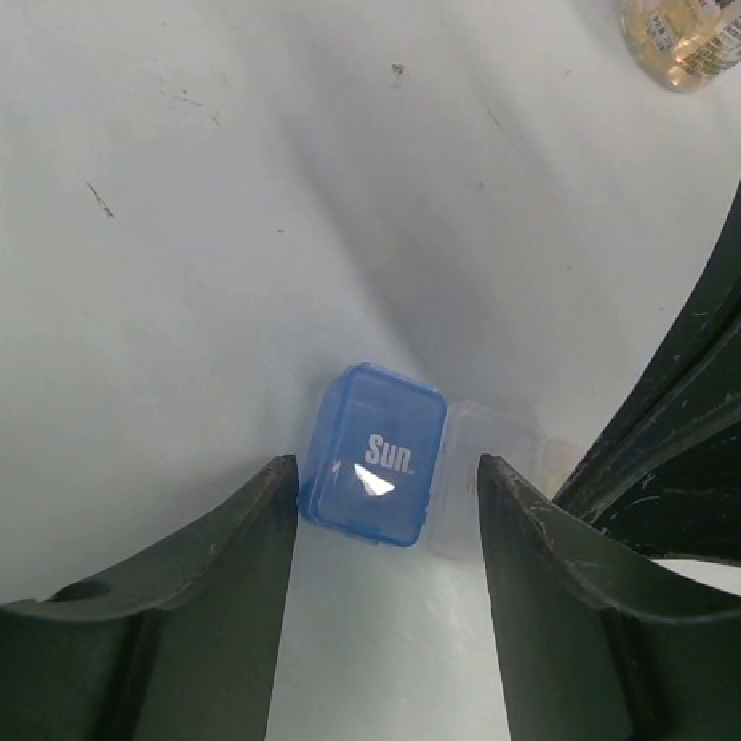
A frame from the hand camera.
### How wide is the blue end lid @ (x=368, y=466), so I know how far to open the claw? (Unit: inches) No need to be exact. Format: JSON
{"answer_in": 1}

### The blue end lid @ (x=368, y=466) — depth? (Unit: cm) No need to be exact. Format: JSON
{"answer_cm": 14}

